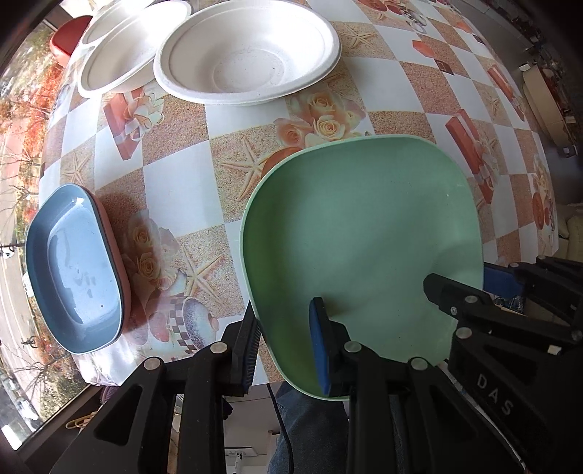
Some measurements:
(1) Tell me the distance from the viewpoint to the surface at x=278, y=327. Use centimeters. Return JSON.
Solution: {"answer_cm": 11.8}
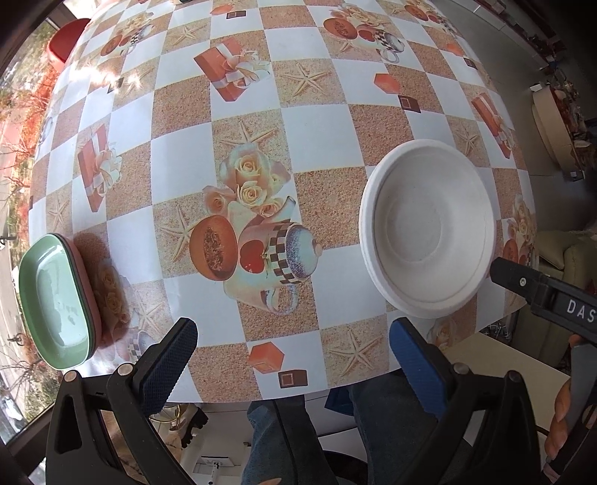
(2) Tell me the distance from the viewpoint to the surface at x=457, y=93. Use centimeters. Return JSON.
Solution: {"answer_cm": 17.0}
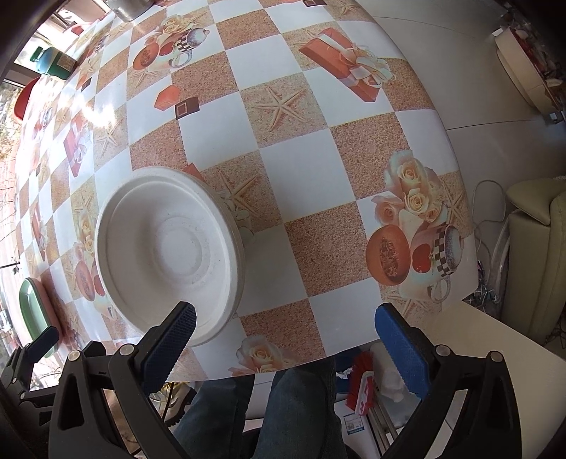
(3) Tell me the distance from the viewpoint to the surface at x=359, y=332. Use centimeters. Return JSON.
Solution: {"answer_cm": 28.3}
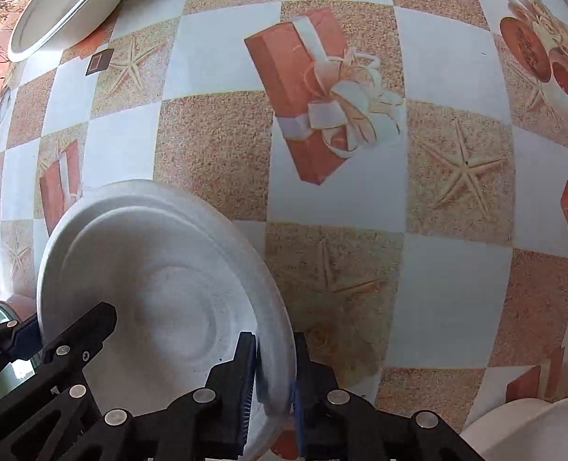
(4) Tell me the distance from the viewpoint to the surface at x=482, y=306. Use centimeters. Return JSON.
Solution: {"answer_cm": 10.7}
